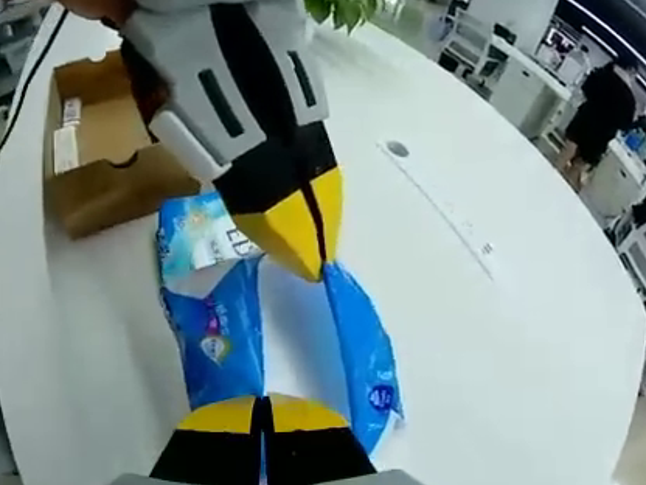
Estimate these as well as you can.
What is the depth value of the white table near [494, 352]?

The camera sees the white table near [494, 352] at a depth of 0.339 m.

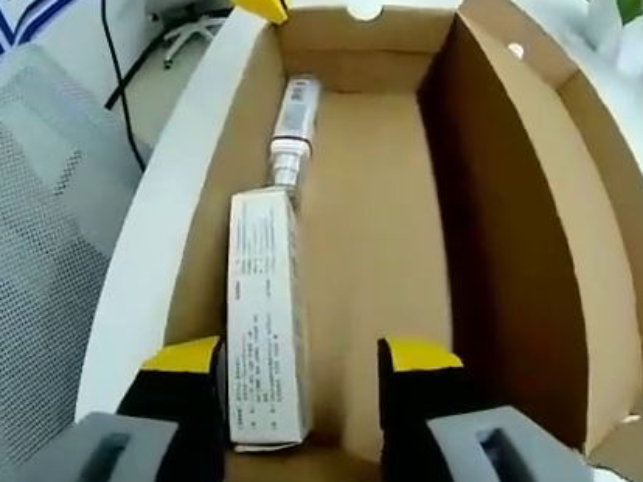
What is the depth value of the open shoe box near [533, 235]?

The camera sees the open shoe box near [533, 235] at a depth of 0.132 m.

